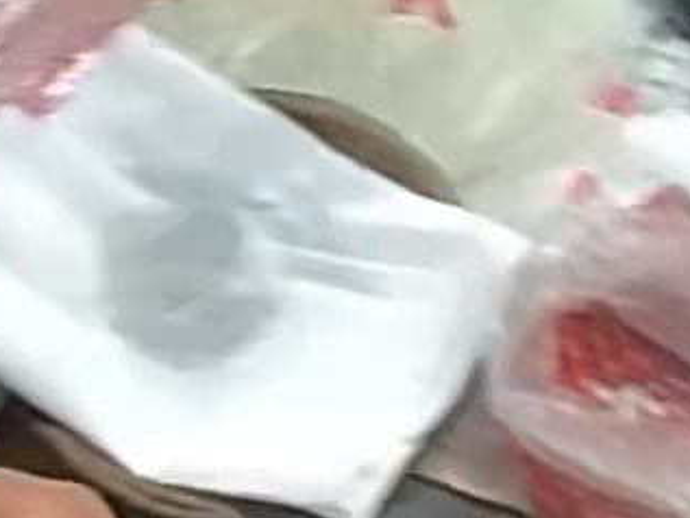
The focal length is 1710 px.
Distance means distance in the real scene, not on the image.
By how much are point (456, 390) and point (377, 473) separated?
0.086ft

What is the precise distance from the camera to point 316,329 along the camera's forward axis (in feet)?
1.372

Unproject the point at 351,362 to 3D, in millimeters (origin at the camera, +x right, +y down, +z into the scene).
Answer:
(2, 25, 407)

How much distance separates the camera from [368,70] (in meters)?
0.460

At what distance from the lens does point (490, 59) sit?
0.462m

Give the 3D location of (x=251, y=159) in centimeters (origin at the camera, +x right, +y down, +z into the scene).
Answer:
(-2.4, -2.5, 43.4)

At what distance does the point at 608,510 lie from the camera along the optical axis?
1.289 ft

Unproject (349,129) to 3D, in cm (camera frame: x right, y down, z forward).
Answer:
(0.1, -3.3, 43.4)

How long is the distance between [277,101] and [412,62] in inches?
1.69

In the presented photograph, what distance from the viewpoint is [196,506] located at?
39.5 centimetres

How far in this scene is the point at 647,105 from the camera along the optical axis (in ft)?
1.471

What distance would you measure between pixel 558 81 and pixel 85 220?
0.130m

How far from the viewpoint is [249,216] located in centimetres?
43.4

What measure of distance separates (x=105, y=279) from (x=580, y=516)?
131 millimetres

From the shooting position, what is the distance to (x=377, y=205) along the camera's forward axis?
1.377 feet

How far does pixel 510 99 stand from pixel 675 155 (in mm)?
47

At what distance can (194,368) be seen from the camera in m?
0.418

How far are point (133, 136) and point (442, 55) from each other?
3.47 inches
